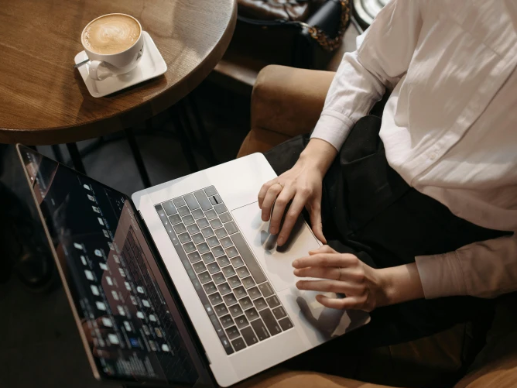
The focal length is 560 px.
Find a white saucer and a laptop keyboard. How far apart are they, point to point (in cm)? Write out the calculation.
White saucer: pixel (127, 79), depth ≈ 92.7 cm
Laptop keyboard: pixel (223, 269), depth ≈ 89.1 cm
Difference in the image plane ≈ 34.7 cm
Depth difference = 92.7 - 89.1 = 3.6 cm
Straight-line distance = sqrt(difference in the image plane^2 + depth difference^2) = sqrt(34.7^2 + 3.6^2) = 34.9 cm
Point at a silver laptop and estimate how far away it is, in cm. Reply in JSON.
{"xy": [181, 275], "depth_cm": 88.7}
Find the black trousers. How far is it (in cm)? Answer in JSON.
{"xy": [388, 234], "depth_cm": 90.6}
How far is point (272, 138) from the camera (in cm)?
114.7
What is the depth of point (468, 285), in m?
0.831
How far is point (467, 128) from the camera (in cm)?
77.6
